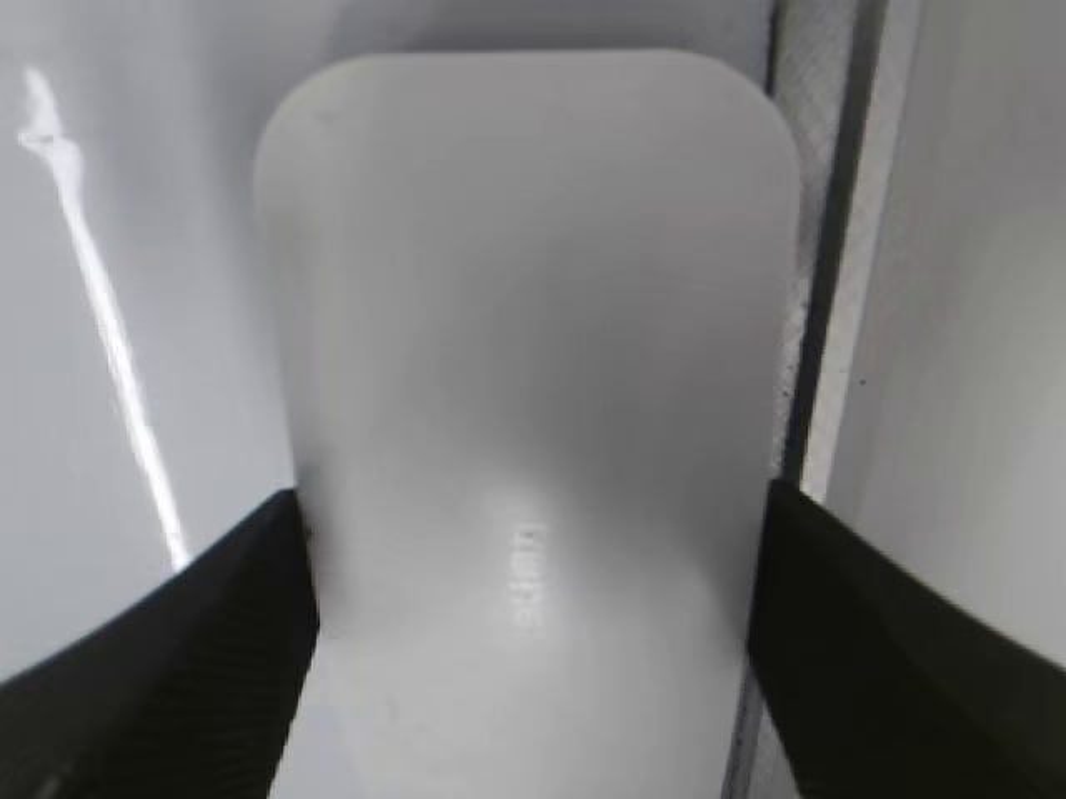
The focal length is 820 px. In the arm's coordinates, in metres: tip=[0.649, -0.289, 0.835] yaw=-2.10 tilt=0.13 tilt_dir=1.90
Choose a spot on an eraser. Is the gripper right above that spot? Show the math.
Eraser: pixel (525, 333)
Where the gripper would land: (529, 540)
Offset right in the picture ≈ 0.000 m
Offset up in the picture ≈ 0.038 m
Picture right, in the arm's axes = (cos(yaw), sin(yaw)) = (cos(-2.10), sin(-2.10)) = (-0.505, -0.863)
Picture up, in the arm's axes = (-sin(yaw), cos(yaw)) = (0.863, -0.505)
Move = offset right × picture right + offset up × picture up = 0.000 × (-0.505, -0.863) + 0.038 × (0.863, -0.505) = (0.033, -0.019) m
Goal = tip + move = (0.649, -0.289) + (0.033, -0.019) = (0.682, -0.308) m
Distance to move = √(0.033² + (-0.019)²) = 0.038 m
Lined up (within 0.02 m)? 0.038 ≥ 0.02, so no
